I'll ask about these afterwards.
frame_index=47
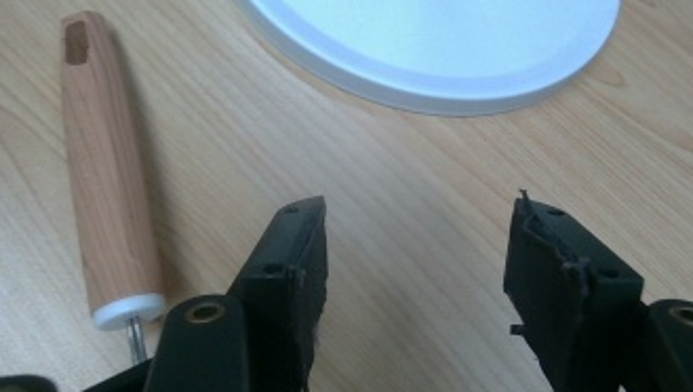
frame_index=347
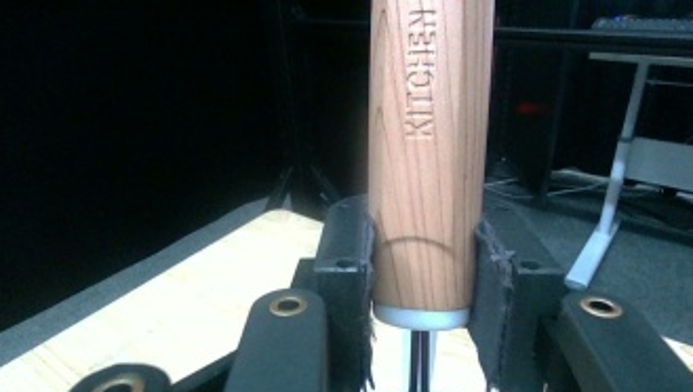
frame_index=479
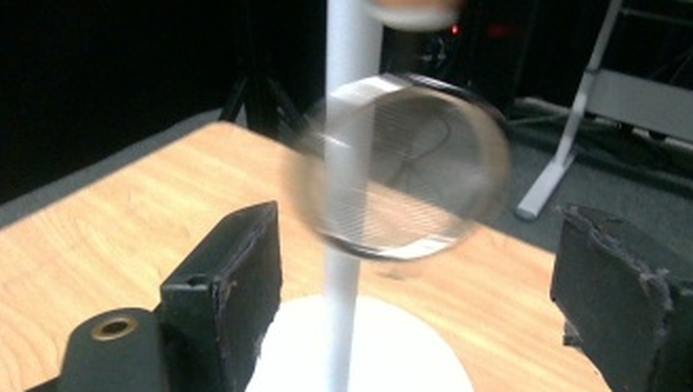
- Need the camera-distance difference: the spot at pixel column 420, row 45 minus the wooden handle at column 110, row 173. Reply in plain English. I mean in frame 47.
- My estimate is 5.4 cm.
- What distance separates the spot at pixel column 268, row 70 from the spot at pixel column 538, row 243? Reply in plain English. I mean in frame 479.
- The distance is about 102.8 cm.
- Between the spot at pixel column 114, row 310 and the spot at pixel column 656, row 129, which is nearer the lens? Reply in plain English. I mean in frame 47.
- Going with the spot at pixel column 114, row 310.
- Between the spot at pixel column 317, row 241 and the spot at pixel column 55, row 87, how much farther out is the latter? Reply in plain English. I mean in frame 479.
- It's 79.0 cm farther away.
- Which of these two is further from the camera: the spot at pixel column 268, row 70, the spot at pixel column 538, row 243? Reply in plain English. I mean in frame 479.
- Farther: the spot at pixel column 268, row 70
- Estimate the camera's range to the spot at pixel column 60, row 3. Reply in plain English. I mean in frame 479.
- Close to 118.3 cm.
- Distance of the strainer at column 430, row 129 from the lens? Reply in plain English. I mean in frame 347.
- That's 8.7 cm.
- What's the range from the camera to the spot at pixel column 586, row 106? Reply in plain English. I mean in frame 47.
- Depth: 21.4 cm.
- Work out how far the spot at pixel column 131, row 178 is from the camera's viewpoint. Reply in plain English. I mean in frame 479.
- Estimated at 57.0 cm.
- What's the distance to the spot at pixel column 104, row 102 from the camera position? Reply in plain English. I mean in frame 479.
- About 138.4 cm.
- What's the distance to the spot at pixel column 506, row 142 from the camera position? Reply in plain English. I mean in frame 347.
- Maybe 205.1 cm.
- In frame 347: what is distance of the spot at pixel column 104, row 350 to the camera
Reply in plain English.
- Depth: 47.6 cm.
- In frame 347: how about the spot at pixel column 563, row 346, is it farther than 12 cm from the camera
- no
